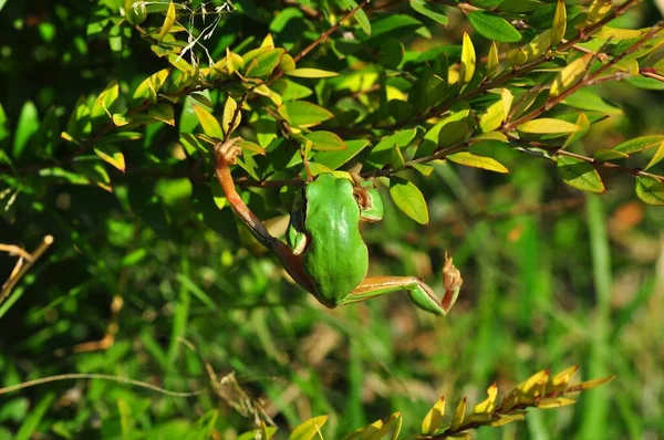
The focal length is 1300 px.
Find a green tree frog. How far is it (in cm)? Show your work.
Location: (332, 240)
Opposite edges: (215, 158), (447, 311)
Size in pixels = √((447 - 215)² + (311 - 158)²) = 278 px
Real size ≈ 8.0 cm
Distance = focal length × real size / size in pixels = 1300 × 8.0 / 278 = 37.4 cm
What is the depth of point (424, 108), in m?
0.400
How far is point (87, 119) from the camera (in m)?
0.406
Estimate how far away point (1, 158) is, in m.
0.423
